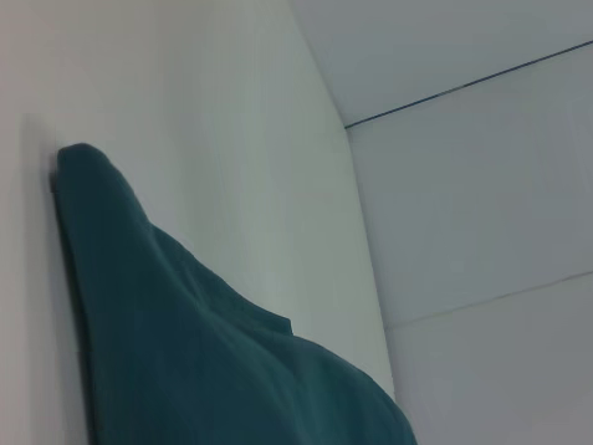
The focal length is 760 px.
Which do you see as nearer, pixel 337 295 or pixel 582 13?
pixel 337 295

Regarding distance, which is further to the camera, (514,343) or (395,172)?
(395,172)

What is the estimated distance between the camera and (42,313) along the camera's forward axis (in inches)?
10.41

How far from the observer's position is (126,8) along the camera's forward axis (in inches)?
17.52

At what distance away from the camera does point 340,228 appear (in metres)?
0.931

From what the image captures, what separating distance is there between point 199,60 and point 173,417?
0.348 metres

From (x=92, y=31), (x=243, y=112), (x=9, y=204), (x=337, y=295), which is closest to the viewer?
(x=9, y=204)

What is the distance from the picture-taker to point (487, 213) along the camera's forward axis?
1.065 m

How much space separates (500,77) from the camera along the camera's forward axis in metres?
1.172

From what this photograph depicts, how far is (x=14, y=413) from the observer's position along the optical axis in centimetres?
23.2

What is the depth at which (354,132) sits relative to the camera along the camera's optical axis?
1.248 m

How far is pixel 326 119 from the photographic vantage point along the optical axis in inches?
42.91

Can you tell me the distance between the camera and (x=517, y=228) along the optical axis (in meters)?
1.034

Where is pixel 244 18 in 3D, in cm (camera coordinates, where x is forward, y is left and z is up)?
(75.4, 5.1, 20.0)

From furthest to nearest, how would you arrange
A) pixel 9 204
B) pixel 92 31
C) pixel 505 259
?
pixel 505 259, pixel 92 31, pixel 9 204

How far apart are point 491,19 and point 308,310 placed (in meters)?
0.637

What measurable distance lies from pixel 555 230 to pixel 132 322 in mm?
833

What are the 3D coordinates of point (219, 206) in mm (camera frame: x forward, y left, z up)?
(496, 51, 10)

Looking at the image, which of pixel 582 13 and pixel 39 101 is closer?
pixel 39 101

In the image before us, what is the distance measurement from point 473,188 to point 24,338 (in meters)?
0.917

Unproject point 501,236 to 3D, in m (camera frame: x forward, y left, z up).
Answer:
(1.038, -0.279, -0.020)

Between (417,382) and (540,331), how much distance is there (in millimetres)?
166

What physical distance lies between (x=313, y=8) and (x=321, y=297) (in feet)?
1.683
